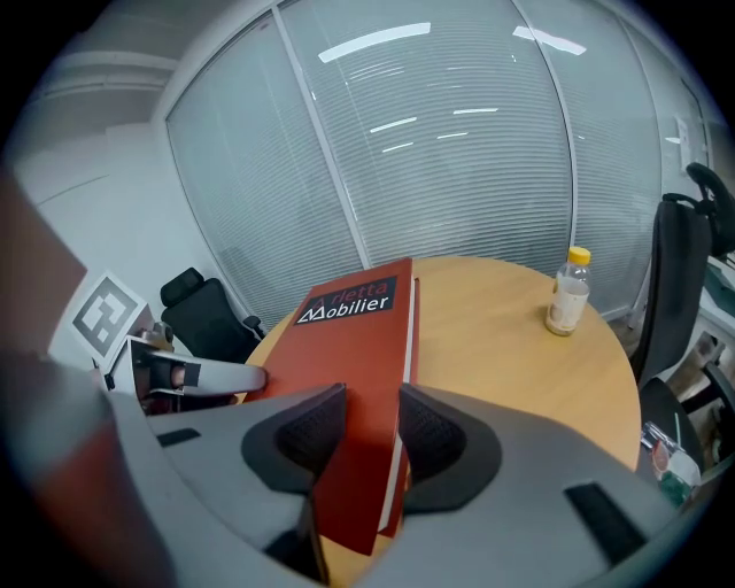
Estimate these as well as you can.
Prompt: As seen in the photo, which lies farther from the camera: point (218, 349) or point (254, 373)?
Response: point (218, 349)

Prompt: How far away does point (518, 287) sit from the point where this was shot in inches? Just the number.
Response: 15.6

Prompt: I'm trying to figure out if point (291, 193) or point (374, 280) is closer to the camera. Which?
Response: point (374, 280)

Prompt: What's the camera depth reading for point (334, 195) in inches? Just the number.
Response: 28.1

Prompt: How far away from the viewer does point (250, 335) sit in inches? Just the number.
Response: 44.4

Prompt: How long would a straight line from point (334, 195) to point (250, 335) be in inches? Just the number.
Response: 44.2

